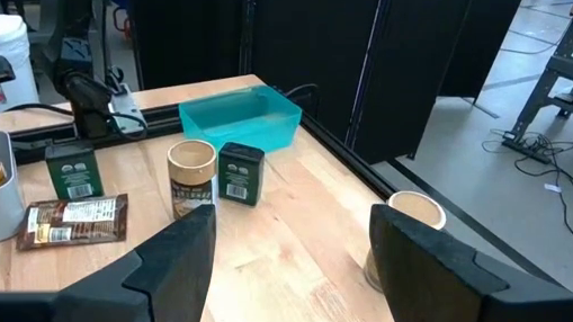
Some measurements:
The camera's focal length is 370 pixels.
Question: Judging by the camera view, is the tan round spice can at pixel (191, 153) farther away than 30 inches from the gripper's fingertips, straight-line?
Answer: no

Question: To reach the tan round spice can at pixel (191, 153), which way would the tan round cylinder at pixel (411, 203) need to slide across the image, right or left?
Answer: left

Question: In this photo, which way must the tan round spice can at pixel (191, 153) travel vertically to reach the tan round cylinder at pixel (411, 203): up or down?
Answer: down

